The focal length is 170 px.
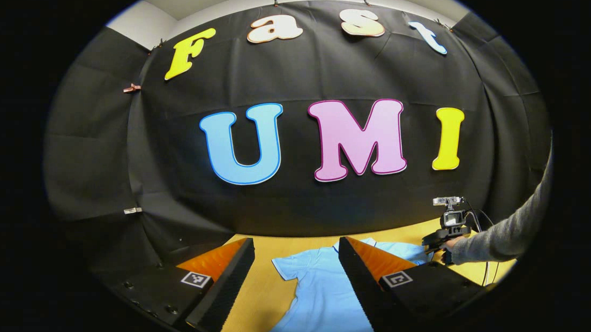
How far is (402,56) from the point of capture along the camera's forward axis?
44.7cm

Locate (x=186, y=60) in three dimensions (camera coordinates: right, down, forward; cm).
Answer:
(-54.4, -58.6, 56.1)

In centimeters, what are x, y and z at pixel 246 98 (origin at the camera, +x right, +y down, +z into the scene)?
(-18.7, -29.1, 59.1)

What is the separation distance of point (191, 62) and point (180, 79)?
10.6cm

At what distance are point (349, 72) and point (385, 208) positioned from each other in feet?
2.07

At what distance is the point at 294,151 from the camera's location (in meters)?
0.62

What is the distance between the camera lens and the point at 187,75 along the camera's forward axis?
0.58 metres

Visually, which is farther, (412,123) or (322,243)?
(322,243)

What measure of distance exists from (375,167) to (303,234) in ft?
1.49

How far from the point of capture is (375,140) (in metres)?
0.57

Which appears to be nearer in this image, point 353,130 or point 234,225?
point 353,130

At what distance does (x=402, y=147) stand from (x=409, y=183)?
17.4 centimetres

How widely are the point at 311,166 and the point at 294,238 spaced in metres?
0.41

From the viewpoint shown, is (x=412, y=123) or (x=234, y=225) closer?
(x=412, y=123)

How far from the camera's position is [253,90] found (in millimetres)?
583

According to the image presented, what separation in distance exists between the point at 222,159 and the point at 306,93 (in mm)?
432

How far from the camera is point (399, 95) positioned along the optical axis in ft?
1.69

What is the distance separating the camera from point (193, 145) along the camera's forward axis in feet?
2.12

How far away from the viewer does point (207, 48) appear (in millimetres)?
551

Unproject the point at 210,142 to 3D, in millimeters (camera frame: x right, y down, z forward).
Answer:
(-347, -106, 630)

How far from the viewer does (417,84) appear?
48.6 cm
